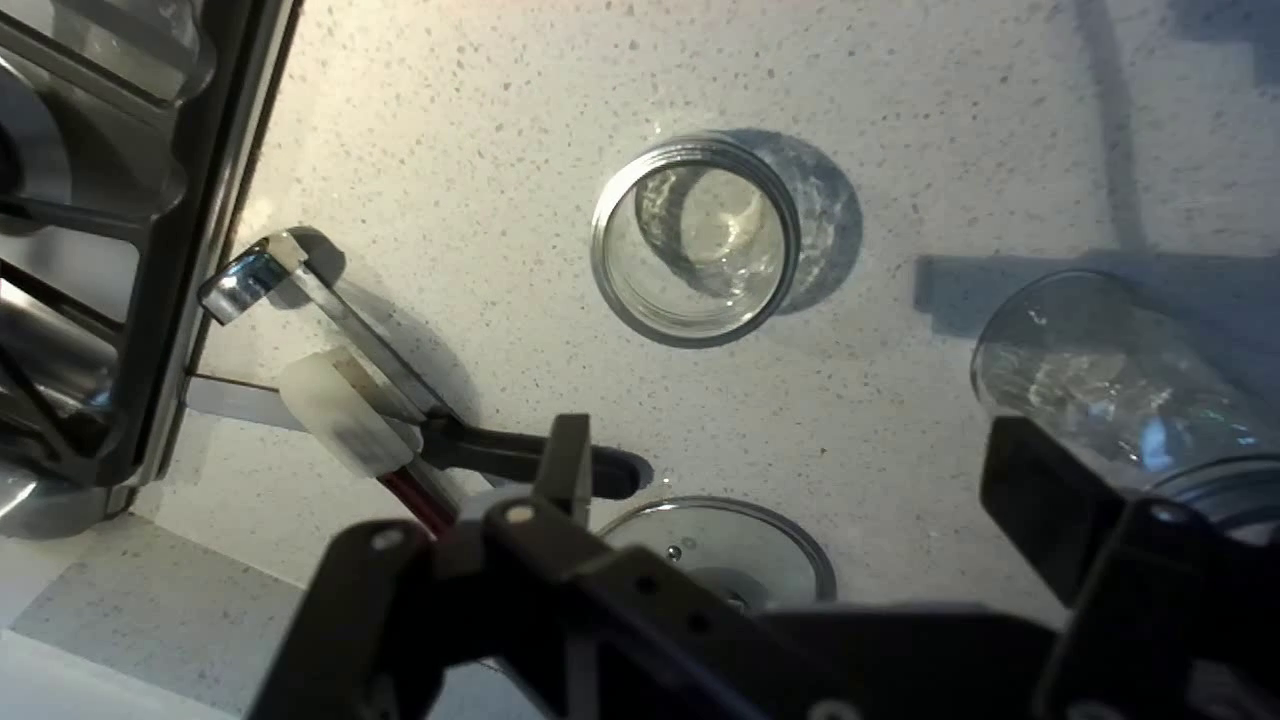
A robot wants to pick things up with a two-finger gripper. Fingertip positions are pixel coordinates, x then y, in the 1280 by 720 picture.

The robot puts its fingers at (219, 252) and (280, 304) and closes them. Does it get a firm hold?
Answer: Yes

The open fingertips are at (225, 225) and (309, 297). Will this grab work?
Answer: Yes

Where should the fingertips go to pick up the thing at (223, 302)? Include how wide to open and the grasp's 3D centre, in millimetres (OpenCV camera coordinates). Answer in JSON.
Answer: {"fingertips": [[231, 232], [296, 297]], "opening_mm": 43, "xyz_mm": [-196, -50, 378]}

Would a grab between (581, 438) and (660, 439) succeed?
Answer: No

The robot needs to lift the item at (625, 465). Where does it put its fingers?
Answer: [[584, 459], [658, 471]]

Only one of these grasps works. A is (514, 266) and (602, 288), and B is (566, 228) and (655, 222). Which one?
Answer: B

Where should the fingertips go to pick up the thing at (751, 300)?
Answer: [[649, 343], [658, 253]]

